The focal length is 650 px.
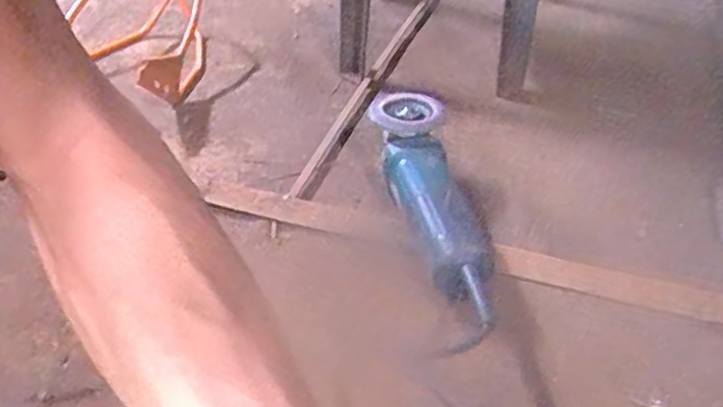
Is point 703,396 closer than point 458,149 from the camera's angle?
Yes

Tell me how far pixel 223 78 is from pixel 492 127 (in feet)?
1.425

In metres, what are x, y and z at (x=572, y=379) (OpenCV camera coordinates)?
(0.178, 0.148, 0.546)

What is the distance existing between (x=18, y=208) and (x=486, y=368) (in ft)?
1.740

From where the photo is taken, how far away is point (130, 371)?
24.7cm

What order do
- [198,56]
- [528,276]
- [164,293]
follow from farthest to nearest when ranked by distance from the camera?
[198,56]
[528,276]
[164,293]

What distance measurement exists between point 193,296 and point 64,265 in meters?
0.057

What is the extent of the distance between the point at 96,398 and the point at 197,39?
66.0 centimetres

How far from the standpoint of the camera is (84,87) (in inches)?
10.06

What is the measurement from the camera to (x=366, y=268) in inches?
26.70

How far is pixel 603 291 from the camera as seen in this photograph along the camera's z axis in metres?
0.631

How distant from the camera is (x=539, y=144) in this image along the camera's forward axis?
83.8 centimetres

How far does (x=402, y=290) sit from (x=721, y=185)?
1.365 ft

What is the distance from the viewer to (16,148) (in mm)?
247

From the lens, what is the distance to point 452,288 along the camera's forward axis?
1.967 feet

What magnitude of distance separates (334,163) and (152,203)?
55.6 centimetres

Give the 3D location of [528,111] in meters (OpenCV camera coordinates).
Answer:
(0.241, -0.133, 0.936)

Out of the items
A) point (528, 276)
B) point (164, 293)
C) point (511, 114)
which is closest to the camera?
point (164, 293)

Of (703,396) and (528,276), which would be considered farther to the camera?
(528,276)

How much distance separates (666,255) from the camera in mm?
686

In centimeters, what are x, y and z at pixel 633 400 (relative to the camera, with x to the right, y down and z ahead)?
(22.3, 16.1, 53.3)

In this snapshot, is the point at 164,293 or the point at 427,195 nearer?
the point at 164,293

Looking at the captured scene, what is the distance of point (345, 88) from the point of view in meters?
0.960
